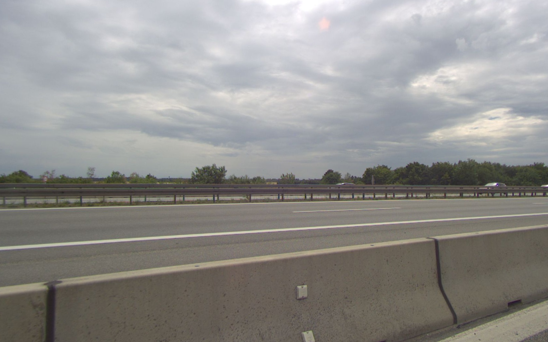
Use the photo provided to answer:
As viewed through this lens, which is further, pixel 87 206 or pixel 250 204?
pixel 250 204

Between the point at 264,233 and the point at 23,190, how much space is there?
1132 centimetres

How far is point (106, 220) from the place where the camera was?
9.72 meters

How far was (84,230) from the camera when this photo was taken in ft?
27.4

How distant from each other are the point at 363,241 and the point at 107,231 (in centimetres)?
597

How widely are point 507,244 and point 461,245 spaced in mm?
997

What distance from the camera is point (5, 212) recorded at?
36.9 ft

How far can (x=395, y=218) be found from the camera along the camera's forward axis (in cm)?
1134

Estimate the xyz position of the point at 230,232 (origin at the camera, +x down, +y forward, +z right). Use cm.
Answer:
(144, 835, -108)

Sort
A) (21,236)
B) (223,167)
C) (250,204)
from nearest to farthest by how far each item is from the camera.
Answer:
1. (21,236)
2. (250,204)
3. (223,167)

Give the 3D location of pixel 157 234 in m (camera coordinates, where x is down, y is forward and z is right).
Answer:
(1.41, 7.95, -2.71)

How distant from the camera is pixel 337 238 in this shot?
7.80 metres

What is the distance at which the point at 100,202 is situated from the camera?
49.1ft

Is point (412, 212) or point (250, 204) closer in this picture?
point (412, 212)

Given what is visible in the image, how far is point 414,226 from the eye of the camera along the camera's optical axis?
9.74 m

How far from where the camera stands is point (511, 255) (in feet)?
14.3

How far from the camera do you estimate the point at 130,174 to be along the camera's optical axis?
49.9 m

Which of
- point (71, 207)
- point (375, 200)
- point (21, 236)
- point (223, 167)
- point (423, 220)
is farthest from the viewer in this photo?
point (223, 167)

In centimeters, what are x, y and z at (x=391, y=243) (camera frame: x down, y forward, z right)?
(150, 723, 252)

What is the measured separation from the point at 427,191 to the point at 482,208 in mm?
13072

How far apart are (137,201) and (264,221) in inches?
328

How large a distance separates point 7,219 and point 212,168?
140 ft

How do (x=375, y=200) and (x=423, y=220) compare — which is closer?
(x=423, y=220)
